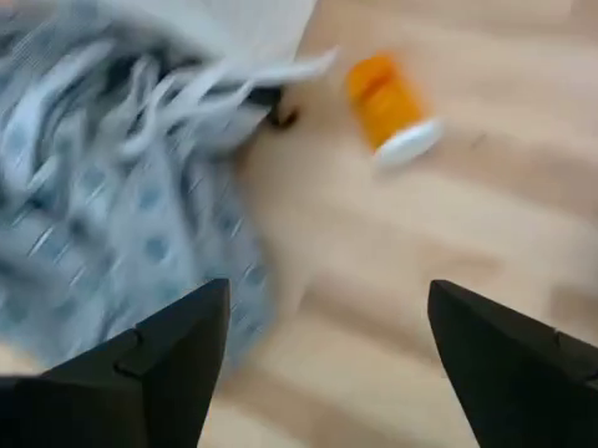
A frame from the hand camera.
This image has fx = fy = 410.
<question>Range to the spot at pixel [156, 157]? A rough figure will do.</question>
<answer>9 inches</answer>
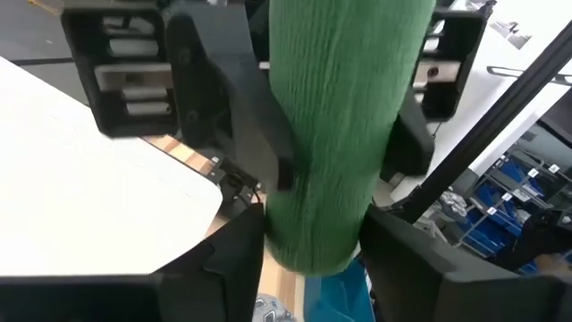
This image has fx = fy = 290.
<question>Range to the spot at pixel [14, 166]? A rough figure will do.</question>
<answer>13 inches</answer>
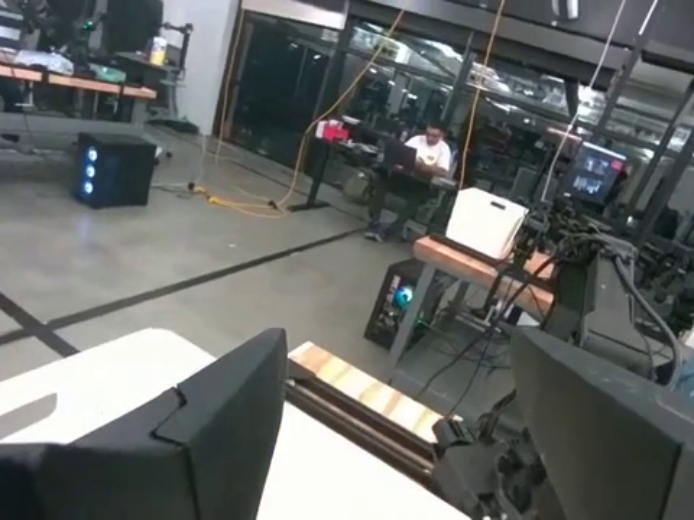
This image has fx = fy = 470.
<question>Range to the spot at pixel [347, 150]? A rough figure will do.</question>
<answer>185 inches</answer>
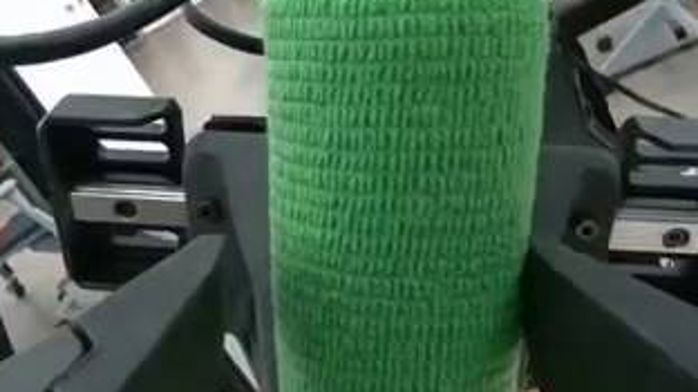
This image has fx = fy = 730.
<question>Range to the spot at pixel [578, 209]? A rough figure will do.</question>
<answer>7 inches</answer>
